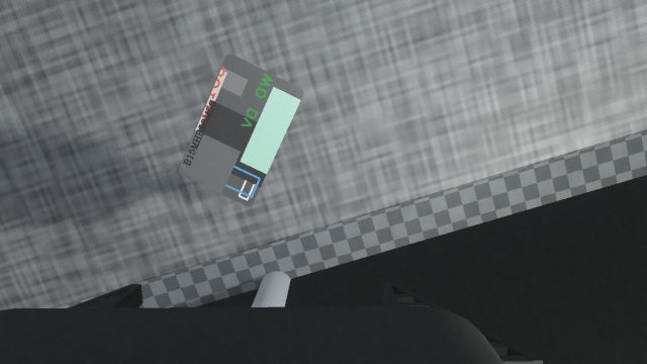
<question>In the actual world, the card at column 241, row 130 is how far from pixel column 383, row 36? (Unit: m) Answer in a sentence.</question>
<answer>Measured point to point, the card at column 241, row 130 and pixel column 383, row 36 are 0.109 metres apart.</answer>
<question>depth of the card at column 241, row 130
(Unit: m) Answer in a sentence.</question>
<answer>The card at column 241, row 130 sits 0.245 metres from the camera.</answer>
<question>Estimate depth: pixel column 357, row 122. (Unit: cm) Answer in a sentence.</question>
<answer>Seen from the camera, pixel column 357, row 122 lies at a depth of 24.4 centimetres.</answer>
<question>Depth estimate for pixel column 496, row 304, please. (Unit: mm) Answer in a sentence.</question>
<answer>From where the picture was taken, pixel column 496, row 304 is about 647 millimetres away.</answer>
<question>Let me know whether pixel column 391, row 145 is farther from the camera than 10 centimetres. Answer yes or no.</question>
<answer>Yes</answer>
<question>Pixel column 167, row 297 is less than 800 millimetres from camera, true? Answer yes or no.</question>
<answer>No</answer>
